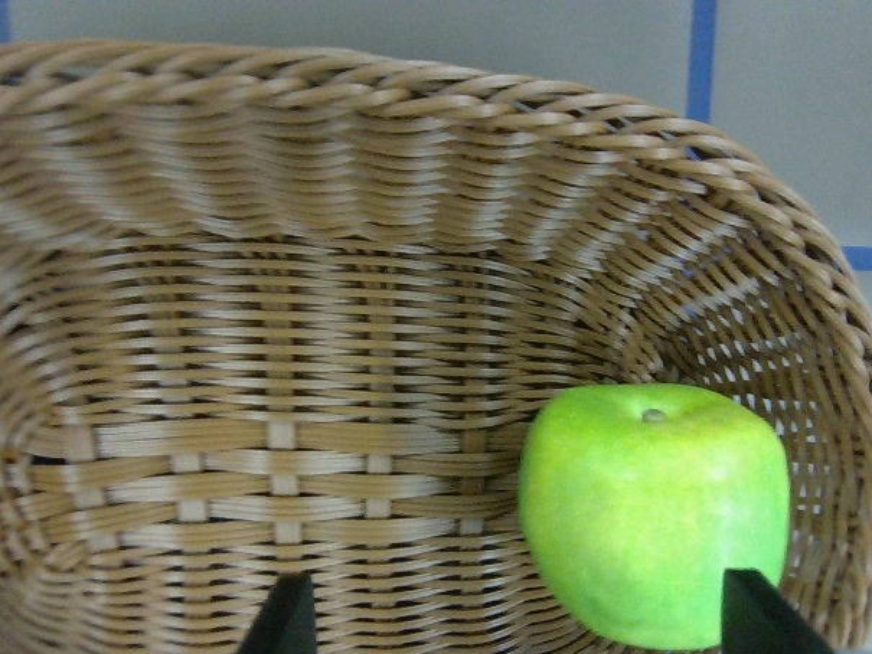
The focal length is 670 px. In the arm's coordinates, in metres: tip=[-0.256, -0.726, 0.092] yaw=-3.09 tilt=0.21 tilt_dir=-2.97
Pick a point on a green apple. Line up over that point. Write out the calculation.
Green apple: at (655, 483)
Spot straight below the gripper: (448, 486)
Offset right in the image ≈ 0.044 m
Offset up in the image ≈ 0.017 m
Image right, in the arm's axes = (cos(yaw), sin(yaw)) = (cos(-3.09), sin(-3.09)) = (-0.999, -0.052)
Image up, in the arm's axes = (-sin(yaw), cos(yaw)) = (0.052, -0.999)
Move = offset right * image right + offset up * image up = 0.044 * (-0.999, -0.052) + 0.017 * (0.052, -0.999) = (-0.043, -0.019) m
Target = tip + move = (-0.256, -0.726) + (-0.043, -0.019) = (-0.299, -0.745) m
Distance to move = sqrt((-0.043)^2 + (-0.019)^2) = 0.047 m
Lined up before the move (within 0.02 m)? 0.047 >= 0.02, so no
